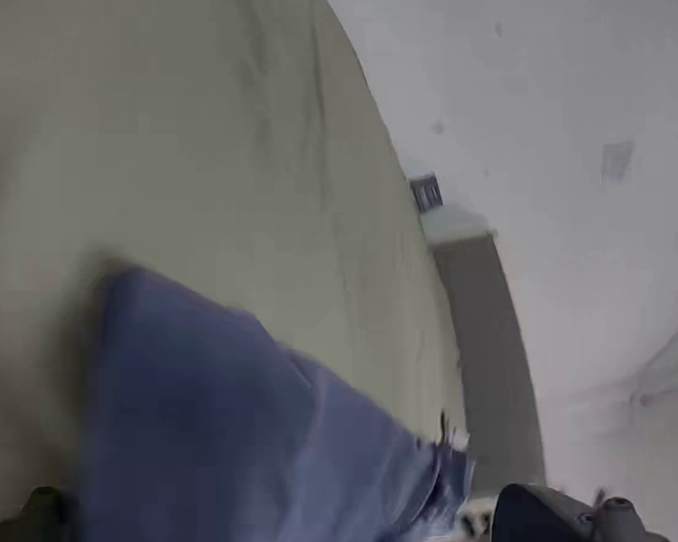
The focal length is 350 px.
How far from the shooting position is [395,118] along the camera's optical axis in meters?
1.165

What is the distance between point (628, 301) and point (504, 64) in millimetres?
2250

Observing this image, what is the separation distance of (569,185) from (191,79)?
5.444 feet

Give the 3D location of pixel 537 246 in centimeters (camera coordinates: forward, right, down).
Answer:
(169.5, 107.1, -16.7)

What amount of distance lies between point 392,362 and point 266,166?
35.0 cm

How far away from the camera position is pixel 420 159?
1.312 metres

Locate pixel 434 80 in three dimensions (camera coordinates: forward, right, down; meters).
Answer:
(1.034, 0.313, -0.648)

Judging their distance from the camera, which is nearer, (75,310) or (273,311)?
(75,310)

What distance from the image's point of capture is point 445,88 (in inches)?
41.58

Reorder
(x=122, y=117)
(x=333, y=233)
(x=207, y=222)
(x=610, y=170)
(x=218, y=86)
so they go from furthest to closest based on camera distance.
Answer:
(x=610, y=170)
(x=333, y=233)
(x=218, y=86)
(x=207, y=222)
(x=122, y=117)

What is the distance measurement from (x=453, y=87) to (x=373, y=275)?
93.9 centimetres

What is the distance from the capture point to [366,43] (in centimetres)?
93.8

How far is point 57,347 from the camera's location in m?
0.076

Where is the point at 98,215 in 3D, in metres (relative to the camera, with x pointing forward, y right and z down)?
(0.100, -0.081, -0.022)

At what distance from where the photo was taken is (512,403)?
1050 mm

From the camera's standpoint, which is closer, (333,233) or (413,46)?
(333,233)

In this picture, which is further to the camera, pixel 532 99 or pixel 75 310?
pixel 532 99

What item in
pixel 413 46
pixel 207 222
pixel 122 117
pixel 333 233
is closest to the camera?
pixel 122 117

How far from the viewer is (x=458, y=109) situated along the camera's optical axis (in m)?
1.123

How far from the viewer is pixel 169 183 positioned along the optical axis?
13.8 cm

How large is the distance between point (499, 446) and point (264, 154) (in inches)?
45.60

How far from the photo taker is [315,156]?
334 mm

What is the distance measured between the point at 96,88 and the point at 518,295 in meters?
2.365
